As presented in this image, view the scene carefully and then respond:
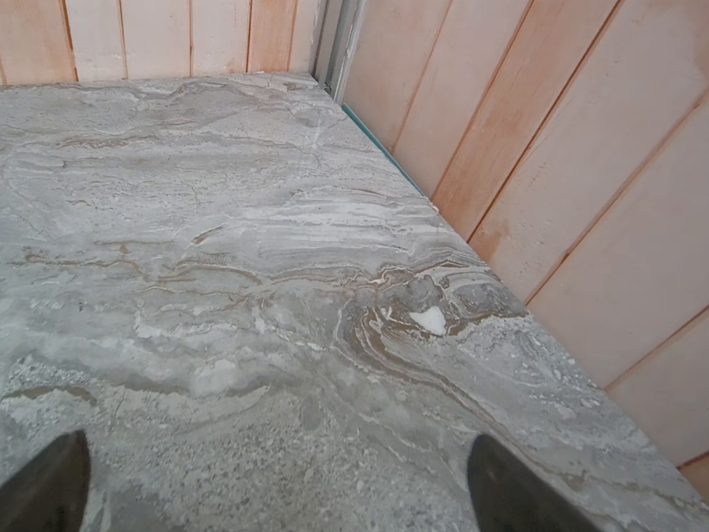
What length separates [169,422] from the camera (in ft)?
0.578

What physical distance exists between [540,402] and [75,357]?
0.239 metres

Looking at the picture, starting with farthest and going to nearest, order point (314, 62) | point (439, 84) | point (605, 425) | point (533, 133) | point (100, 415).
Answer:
point (314, 62)
point (439, 84)
point (533, 133)
point (605, 425)
point (100, 415)

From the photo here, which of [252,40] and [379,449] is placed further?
[252,40]

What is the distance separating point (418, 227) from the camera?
0.320 meters

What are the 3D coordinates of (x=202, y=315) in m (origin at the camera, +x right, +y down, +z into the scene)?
(-0.084, 0.025, 0.214)

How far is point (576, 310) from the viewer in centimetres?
30.8

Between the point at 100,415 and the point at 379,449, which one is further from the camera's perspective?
the point at 379,449

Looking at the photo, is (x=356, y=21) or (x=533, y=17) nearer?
(x=533, y=17)

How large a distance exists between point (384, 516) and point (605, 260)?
20.3cm

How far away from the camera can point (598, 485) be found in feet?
0.727

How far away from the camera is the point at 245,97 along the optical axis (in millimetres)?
391

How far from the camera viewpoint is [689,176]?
24.6 centimetres

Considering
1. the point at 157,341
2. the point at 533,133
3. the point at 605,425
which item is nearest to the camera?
the point at 157,341

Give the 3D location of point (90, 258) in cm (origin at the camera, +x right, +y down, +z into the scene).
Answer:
(-15.6, -0.4, 21.6)

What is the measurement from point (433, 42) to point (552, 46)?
0.334 feet

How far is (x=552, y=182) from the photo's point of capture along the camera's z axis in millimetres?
301

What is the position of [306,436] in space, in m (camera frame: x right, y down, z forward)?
(-0.024, 0.072, 0.192)

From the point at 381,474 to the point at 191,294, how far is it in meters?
0.128

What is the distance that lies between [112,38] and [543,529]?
43.2cm

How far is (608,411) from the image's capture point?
0.833 ft

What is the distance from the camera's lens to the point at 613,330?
0.294 meters

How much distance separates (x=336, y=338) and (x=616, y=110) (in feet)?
0.671
